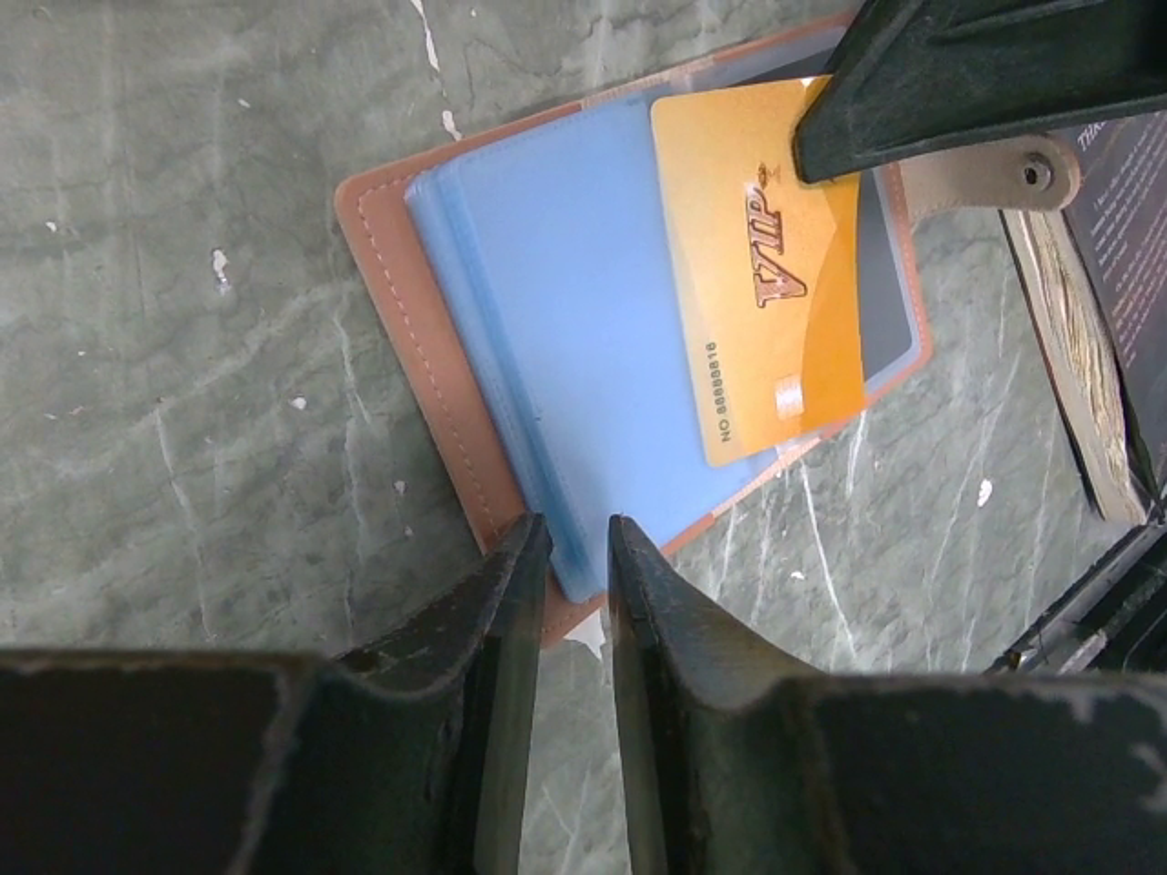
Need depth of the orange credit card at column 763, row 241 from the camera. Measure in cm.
It's 16.9 cm away.

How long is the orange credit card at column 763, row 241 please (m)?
It's about 0.084 m long.

